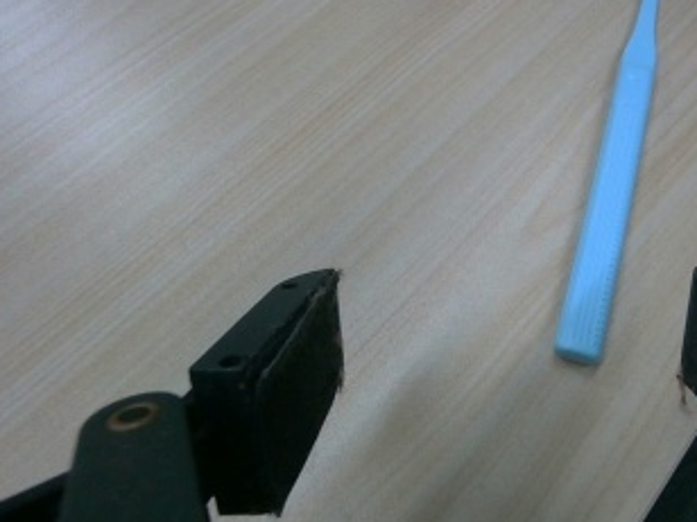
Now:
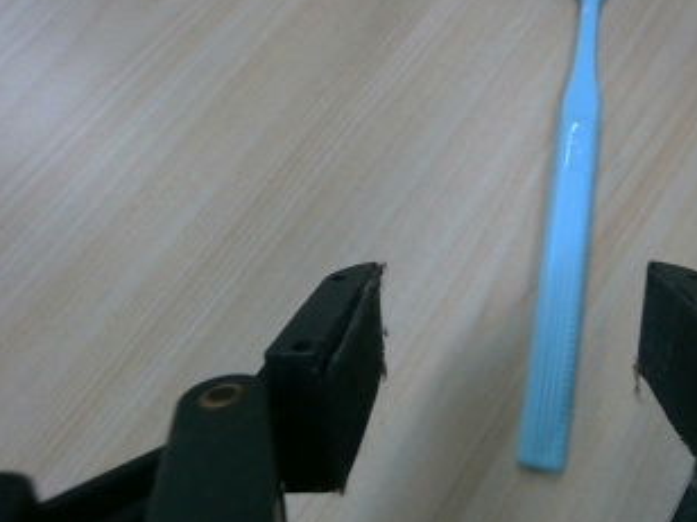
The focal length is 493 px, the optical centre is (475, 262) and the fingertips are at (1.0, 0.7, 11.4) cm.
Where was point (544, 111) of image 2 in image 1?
[604, 64]
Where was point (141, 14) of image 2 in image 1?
out of view
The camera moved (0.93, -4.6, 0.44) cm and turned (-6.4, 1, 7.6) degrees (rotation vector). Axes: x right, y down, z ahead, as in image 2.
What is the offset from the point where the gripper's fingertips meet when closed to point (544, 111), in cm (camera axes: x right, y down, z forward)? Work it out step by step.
Match in image 1: (604, 64)
Lens distortion: small
With the camera's turn undone = (604, 64) rotated by (6.4, -1, -7.6) degrees = (569, -18)
Shift in y = -18 - 111 = -129 px
Pixels from centre = -18 - 262 = -280 px
Depth = (focal length × move down - pixels from centre × move ahead) / shift = (493 × (-4.6) - (-280) × 0.44) / (-129) = (-2267.8 - (-123.2)) / (-129) = -2144.6 / (-129) = 16.6 cm
Right of the camera = (x - centre x) × depth / focal length = (544 - 475) × 16.6 / 493 = 2.3 cm
Down from the camera = (y - centre y) × depth / focal length = (111 - 262) × 16.6 / 493 = -5.1 cm
Offset = (right, down, depth) - fingertips = (2.3, -5.1, 16.6) - (1.0, 0.7, 11.4) = (1.3, -5.8, 5.2) cm
Is that point where the fingertips would close? no
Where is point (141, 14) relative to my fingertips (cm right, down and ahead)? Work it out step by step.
Match in image 1: out of view, so can't triangulate
Depth by eye ≈ 18.5 cm
Right of the camera ≈ -12.7 cm
Down from the camera ≈ -9.4 cm
Offset = (right, down, depth) - fingertips = (-12.7, -9.4, 18.5) - (1.0, 0.7, 11.4) = (-13.7, -10.1, 7.1) cm
Is that point where the fingertips would close? no
